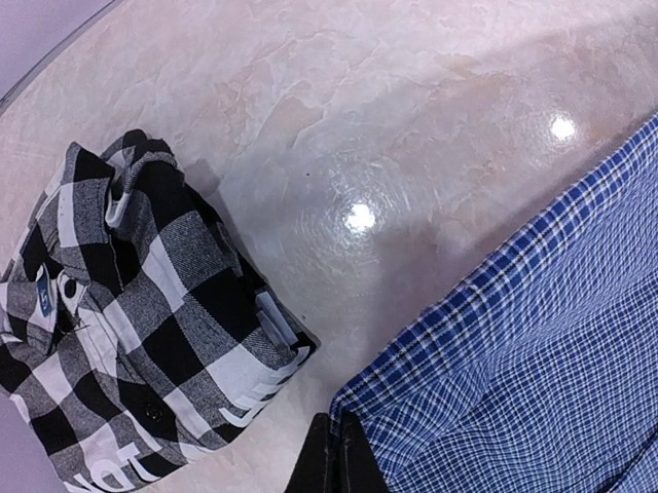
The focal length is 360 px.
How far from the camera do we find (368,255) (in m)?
0.209

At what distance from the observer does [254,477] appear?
22.4 cm

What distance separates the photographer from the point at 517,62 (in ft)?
0.628

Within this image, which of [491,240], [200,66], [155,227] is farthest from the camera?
[200,66]

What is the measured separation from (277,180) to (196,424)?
160 mm

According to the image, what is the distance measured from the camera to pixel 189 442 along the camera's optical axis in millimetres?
193

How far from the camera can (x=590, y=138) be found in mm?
185

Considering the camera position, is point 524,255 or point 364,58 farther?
point 364,58

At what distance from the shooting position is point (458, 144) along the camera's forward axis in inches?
7.85

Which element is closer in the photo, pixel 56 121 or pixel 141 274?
pixel 141 274

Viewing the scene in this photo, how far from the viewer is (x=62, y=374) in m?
0.207

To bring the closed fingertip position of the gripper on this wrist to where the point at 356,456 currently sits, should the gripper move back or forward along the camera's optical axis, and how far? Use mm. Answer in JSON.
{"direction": "back", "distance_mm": 24}

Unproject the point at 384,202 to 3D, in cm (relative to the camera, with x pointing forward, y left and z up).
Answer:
(20.7, -3.1, 2.6)

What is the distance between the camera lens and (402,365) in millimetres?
97

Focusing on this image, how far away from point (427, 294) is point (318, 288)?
6.4 cm

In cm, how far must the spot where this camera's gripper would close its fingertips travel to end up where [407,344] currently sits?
3.1

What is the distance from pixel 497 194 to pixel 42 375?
1.152 ft

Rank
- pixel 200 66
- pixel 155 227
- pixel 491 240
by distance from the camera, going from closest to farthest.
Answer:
pixel 155 227, pixel 491 240, pixel 200 66

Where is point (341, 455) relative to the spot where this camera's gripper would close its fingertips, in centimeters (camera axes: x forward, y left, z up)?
(-2.1, -0.1, 0.3)

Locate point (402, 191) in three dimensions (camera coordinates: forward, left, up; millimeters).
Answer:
(205, -42, 32)

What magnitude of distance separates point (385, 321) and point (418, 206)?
70 mm

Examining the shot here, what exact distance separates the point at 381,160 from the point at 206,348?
5.68 inches

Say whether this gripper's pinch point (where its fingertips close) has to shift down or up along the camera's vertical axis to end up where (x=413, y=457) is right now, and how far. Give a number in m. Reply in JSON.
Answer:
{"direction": "down", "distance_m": 0.079}

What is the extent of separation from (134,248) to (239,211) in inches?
2.74

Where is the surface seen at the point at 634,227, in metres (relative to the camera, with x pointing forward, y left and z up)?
(0.161, -0.179, 0.012)

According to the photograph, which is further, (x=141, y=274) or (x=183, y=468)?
(x=183, y=468)

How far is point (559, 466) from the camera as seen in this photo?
0.181 metres
